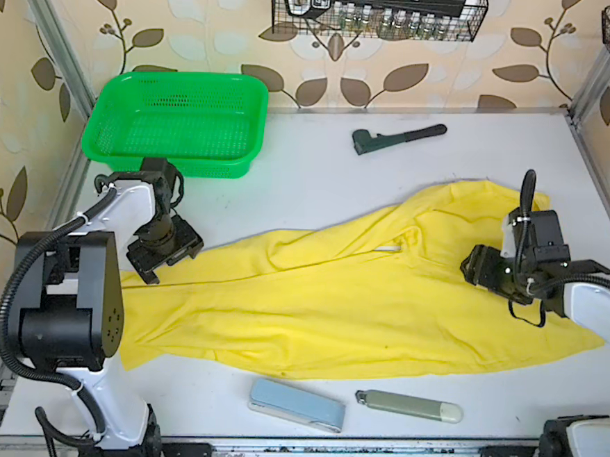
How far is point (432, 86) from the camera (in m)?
1.210
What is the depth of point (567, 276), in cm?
63.3
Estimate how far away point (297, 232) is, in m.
0.994
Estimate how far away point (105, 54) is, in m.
1.147
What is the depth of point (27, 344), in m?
0.493
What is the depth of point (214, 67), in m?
1.168
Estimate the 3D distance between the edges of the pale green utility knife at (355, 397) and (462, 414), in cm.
16.9
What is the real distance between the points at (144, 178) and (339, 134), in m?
0.601
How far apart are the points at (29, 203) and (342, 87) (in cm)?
71.6
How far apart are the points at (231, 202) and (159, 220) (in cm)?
30.0
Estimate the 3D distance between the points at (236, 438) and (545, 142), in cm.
90.7
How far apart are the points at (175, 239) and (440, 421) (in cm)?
50.5
